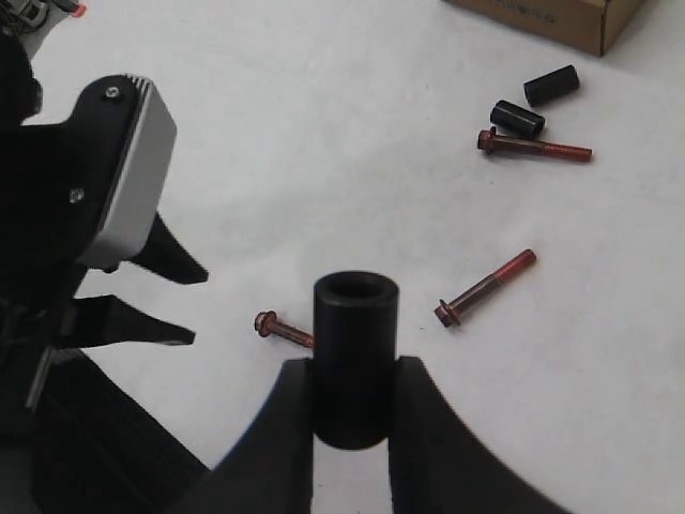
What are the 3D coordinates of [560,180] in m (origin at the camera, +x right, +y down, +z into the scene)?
(0.146, -0.038, 0.360)

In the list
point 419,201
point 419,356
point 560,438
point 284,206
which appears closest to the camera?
point 560,438

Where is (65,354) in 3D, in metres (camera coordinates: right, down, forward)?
(-0.253, 0.107, 0.479)

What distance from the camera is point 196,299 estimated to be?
1.456 feet

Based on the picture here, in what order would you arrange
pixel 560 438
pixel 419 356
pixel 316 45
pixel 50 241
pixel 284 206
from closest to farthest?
1. pixel 50 241
2. pixel 560 438
3. pixel 419 356
4. pixel 284 206
5. pixel 316 45

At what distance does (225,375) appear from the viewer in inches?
15.99

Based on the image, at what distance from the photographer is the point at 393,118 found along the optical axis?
0.431 m

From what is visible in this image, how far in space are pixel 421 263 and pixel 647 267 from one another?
0.140 metres

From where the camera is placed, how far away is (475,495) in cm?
6.8

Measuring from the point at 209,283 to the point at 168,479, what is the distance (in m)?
0.150

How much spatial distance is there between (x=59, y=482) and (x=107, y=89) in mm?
373

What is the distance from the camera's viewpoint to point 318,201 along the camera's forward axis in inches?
16.95

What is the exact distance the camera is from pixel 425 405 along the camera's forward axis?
9.3 centimetres

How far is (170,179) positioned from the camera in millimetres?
505

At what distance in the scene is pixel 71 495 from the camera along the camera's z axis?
41.9 cm

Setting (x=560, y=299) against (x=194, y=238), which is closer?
(x=560, y=299)

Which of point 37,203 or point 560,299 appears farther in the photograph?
point 560,299

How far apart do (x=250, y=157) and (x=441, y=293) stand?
219 millimetres

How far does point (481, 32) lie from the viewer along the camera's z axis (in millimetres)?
428

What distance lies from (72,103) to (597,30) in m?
0.545

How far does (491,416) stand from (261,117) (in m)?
0.321

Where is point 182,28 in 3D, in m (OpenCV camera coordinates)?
(-0.179, -0.226, 0.580)

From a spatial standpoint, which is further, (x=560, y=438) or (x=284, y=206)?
(x=284, y=206)
